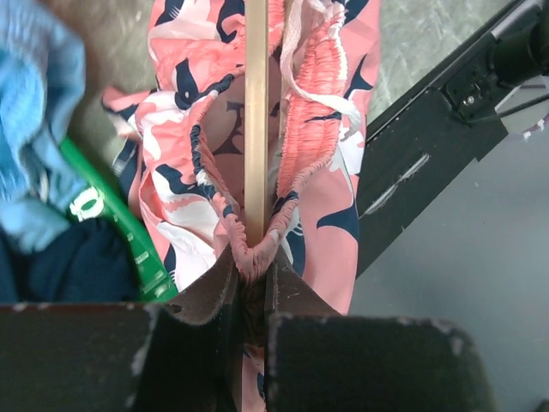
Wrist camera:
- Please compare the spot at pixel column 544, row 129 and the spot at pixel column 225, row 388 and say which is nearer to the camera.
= spot at pixel column 225, row 388
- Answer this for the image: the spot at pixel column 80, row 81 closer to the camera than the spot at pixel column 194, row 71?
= no
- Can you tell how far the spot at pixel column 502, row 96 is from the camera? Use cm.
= 45.7
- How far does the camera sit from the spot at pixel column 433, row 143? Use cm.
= 44.2
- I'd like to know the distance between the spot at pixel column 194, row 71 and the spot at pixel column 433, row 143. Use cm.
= 36.2
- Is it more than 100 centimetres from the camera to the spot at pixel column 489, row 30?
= no
